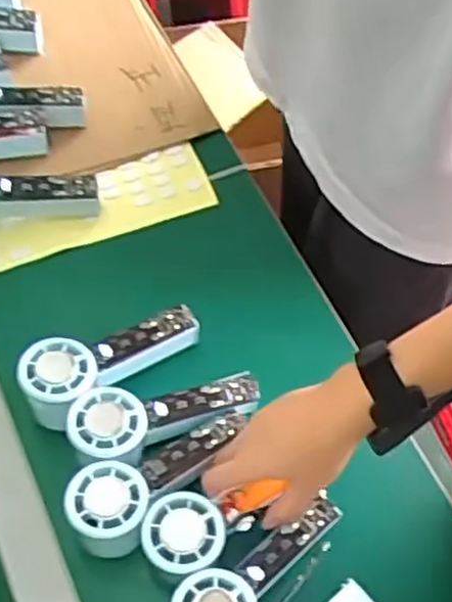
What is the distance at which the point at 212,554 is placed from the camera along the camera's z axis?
465 mm

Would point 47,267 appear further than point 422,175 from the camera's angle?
Yes

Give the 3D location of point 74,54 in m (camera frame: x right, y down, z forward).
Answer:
(-0.153, -0.245, 0.756)

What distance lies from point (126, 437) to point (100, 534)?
73 mm

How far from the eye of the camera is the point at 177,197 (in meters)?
0.687

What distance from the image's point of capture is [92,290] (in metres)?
0.650

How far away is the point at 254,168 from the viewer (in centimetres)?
111.5

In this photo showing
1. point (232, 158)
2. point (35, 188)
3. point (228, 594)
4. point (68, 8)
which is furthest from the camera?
point (68, 8)

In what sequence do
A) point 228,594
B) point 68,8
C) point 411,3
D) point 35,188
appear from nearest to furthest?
1. point 228,594
2. point 411,3
3. point 35,188
4. point 68,8

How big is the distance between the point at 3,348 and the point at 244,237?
24.1 centimetres

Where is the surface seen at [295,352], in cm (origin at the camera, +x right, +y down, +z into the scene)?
(6.2, 4.7, 63.4)

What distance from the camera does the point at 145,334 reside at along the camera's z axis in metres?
0.572

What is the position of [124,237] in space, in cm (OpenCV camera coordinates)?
(-9.4, -5.6, 66.8)

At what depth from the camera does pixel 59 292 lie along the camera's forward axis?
2.106 ft

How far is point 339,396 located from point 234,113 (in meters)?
1.025

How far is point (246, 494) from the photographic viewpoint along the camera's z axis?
496 millimetres

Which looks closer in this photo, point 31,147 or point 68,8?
point 31,147

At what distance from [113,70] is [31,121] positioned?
0.389ft

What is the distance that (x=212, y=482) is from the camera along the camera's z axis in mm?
493

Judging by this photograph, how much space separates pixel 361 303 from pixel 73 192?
30.3 cm

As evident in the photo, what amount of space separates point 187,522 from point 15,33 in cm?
53.3

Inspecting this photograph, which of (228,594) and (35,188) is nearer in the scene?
(228,594)

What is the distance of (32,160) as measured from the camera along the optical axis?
694mm
